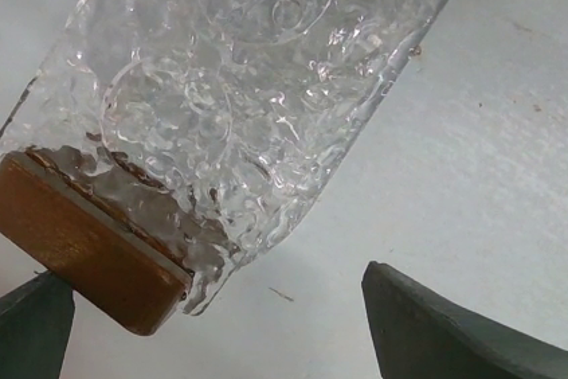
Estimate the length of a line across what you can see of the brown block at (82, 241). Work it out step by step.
True span ≈ 2.0 cm
Edge pixels: (57, 275), (104, 212)
Span in pixels = sqrt((104 - 57)^2 + (275 - 212)^2) = 79 px
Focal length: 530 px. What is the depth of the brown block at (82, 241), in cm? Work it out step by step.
Distance from the camera = focal length * true span / span in pixels = 530 * 2.0 / 79 = 13.4 cm
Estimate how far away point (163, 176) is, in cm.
13.6
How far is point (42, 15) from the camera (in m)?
0.214
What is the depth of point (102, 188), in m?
0.134
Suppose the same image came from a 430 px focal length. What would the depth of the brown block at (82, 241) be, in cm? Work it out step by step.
Distance from the camera = focal length * true span / span in pixels = 430 * 2.0 / 79 = 10.9 cm
